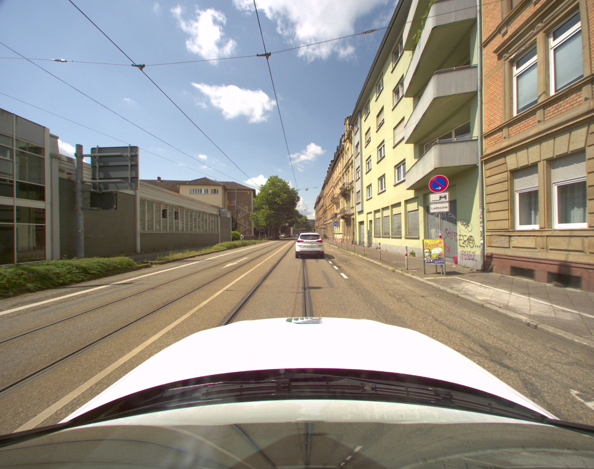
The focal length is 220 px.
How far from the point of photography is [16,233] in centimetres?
1027

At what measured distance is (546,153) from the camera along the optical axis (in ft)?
20.1

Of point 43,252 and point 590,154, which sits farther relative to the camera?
point 43,252

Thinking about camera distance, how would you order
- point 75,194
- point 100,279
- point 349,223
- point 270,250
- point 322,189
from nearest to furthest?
point 100,279
point 75,194
point 270,250
point 349,223
point 322,189

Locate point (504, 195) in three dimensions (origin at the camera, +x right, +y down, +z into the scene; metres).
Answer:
(6.78, -1.22, 7.41)

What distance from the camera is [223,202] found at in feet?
193

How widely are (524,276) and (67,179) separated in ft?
70.3

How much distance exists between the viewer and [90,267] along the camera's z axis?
8517 mm

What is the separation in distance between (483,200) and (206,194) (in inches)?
2223

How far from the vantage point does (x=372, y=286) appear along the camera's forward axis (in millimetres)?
6558

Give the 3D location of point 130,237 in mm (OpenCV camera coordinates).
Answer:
(-13172, 314, 17210)

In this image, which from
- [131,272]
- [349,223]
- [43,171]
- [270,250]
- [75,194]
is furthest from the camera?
[349,223]

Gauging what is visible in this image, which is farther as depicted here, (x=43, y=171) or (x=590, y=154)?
(x=43, y=171)

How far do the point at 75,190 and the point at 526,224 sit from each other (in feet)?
68.8

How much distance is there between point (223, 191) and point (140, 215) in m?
42.1

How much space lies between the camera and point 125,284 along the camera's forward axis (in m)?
7.28

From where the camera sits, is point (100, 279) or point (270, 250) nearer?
point (100, 279)

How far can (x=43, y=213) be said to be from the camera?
1148cm

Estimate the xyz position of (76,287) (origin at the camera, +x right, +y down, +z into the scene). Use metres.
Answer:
(-7.08, 1.68, 7.02)

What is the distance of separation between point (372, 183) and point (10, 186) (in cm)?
2400

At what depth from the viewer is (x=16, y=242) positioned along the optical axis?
1024cm

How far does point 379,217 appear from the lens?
1992 centimetres

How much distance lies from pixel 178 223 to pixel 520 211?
86.8 ft
